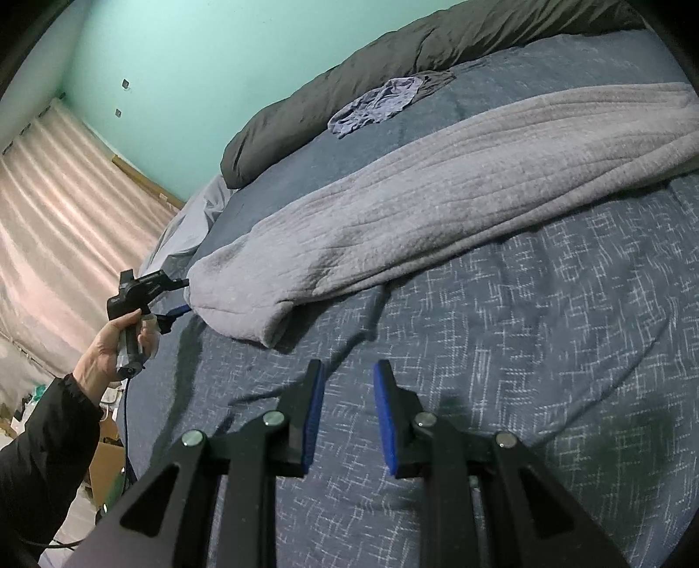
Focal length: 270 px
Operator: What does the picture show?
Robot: A wide-angle view of a bed with a long folded grey blanket on it, a hand holding a black gripper device at the left, and another gripper's jaws in the foreground.
Operator: Along the camera's viewing axis, how much farther is the spot at pixel (323, 136) than the spot at pixel (466, 442)?
Robot: 0.663 m
Operator: How far into the scene is the spot at pixel (387, 288), counting from the camera?
Robot: 0.221 m
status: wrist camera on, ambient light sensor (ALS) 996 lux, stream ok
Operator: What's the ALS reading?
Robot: 996 lux
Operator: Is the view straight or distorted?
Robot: Distorted, like a fisheye lens
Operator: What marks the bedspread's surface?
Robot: Thin, pale broken lines
Operator: How far do you reckon the blue bedspread located at (503, 350) is from the spot at pixel (540, 258)?
Robot: 0.069 m
Operator: Now determine: the blue bedspread located at (503, 350) or the spot at pixel (451, 85), which is farther from the camera?
Robot: The spot at pixel (451, 85)
